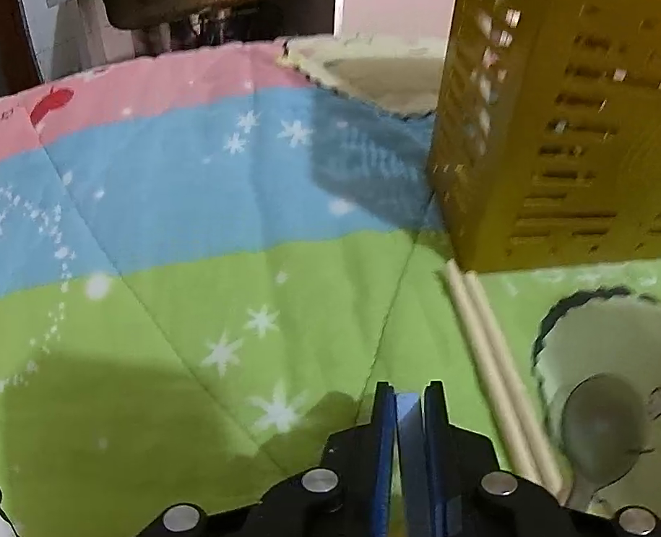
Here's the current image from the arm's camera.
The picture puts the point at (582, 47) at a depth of 4.0 inches.
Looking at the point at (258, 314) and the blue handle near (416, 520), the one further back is the point at (258, 314).
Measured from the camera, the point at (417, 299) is 6.7 inches away.
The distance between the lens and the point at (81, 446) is 5.3 inches.
